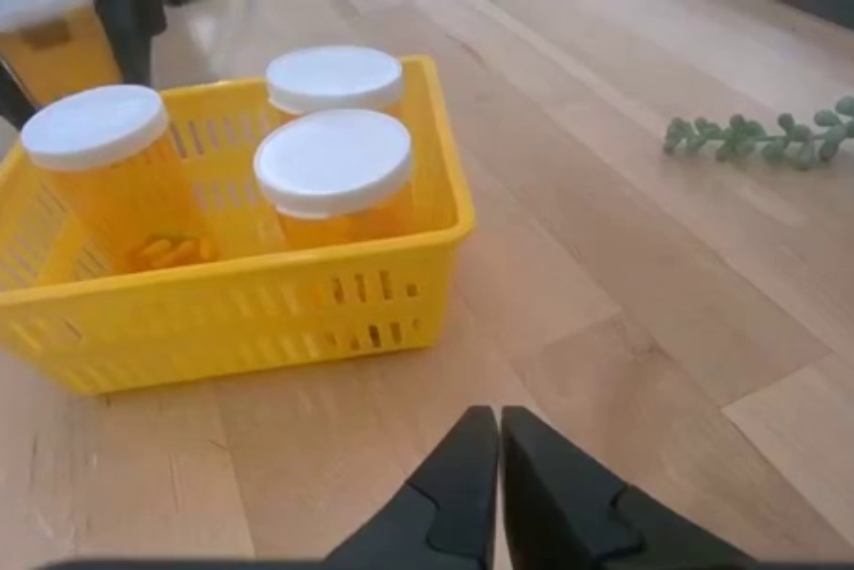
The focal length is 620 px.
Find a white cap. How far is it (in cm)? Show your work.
Position in the image: (334, 159)
Opposite edges: (255, 164), (410, 164)
Size in pixels = 410 - 255 = 155 px
Physical size ≈ 4.5 cm
Distance from the camera = focal length × physical size / size in pixels = 620 × 4.5 / 155 = 18.0 cm
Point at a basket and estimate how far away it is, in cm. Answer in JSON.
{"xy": [262, 310], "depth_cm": 18.4}
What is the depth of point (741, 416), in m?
0.188
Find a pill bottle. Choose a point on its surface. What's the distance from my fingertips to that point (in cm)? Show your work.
Where the fingertips would meet: pixel (503, 443), depth ≈ 10.9 cm
Pill bottle: pixel (98, 144), depth ≈ 19.1 cm
Ahead = object depth - fingertip depth = 19.1 - 10.9 = 8.2 cm
Right of the fingertips ≈ -11.8 cm
Down from the fingertips ≈ -7.9 cm
Total distance = √(ahead² + right² + down²) = √(8.2² + (-11.8)² + (-7.9)²) = 16.4 cm
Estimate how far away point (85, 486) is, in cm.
18.8
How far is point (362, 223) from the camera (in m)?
0.176
